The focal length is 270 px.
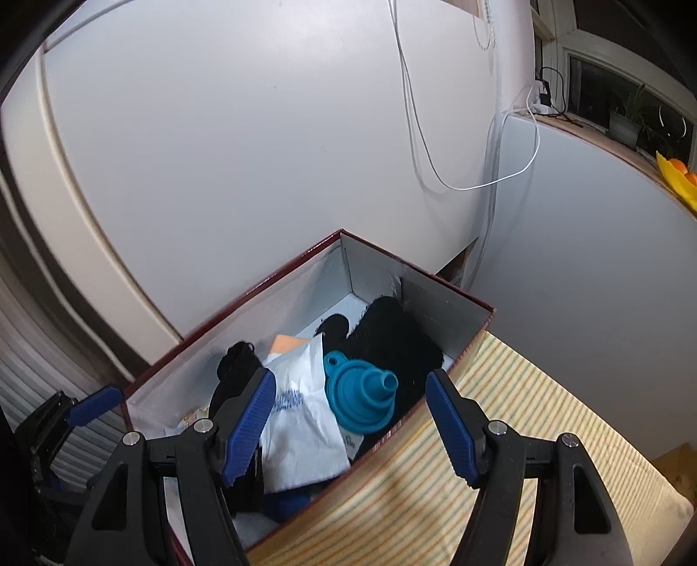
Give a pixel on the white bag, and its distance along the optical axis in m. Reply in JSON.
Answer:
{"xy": [301, 418], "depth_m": 0.166}

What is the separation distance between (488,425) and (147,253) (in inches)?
9.35

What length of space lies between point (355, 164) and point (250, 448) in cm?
27.1

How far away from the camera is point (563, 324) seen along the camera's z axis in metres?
0.509

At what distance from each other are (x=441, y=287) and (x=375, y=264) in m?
0.084

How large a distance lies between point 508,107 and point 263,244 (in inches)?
21.74

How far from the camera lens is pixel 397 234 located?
1.243 feet

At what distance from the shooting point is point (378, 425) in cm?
19.7

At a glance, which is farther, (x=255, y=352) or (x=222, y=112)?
(x=255, y=352)

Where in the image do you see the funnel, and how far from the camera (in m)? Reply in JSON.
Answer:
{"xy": [364, 392], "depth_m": 0.188}

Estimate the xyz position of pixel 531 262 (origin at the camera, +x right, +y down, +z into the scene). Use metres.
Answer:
(0.422, -0.091, 0.518)

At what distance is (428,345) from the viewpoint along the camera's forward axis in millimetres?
249

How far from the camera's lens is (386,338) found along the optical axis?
0.801 feet

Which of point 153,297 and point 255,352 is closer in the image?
point 153,297

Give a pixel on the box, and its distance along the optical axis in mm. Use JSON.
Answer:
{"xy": [270, 279], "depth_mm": 262}

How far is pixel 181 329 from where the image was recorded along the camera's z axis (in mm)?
220

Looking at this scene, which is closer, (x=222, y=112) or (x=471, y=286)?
(x=222, y=112)

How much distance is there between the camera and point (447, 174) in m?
0.378

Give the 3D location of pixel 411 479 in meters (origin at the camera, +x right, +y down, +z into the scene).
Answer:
(0.056, 0.162, 0.203)

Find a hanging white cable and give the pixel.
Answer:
[423,143]

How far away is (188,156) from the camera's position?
0.496 ft
